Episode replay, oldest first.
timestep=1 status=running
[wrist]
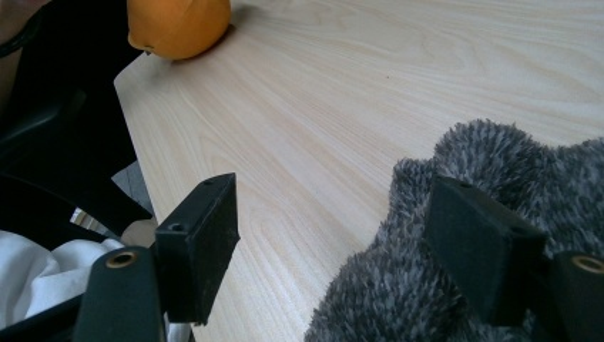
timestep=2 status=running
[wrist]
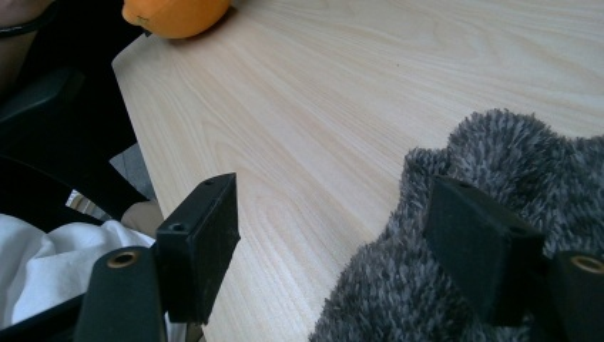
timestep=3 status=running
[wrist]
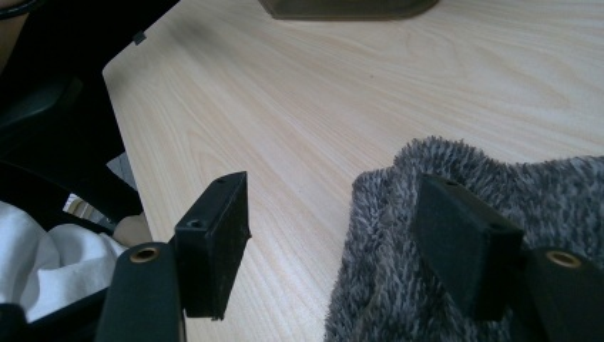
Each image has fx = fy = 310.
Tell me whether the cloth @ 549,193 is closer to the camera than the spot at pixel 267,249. Yes
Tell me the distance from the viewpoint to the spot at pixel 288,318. 15.9 cm
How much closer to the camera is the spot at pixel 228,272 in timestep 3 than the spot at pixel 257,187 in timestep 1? 14.2 cm
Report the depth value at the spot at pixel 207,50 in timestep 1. 41.9 cm
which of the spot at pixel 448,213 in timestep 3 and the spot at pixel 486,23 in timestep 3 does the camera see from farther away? The spot at pixel 486,23 in timestep 3
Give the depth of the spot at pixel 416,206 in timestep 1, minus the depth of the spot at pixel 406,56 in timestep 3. -8.2 cm
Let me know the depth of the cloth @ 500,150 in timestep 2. 11.5 cm
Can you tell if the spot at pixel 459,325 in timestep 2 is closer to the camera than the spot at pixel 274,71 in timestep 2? Yes
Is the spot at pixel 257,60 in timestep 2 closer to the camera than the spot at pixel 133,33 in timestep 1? Yes
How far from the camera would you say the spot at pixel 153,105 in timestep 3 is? 36.7 cm
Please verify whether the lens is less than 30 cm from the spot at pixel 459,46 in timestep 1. Yes
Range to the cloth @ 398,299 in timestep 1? 9.8 cm
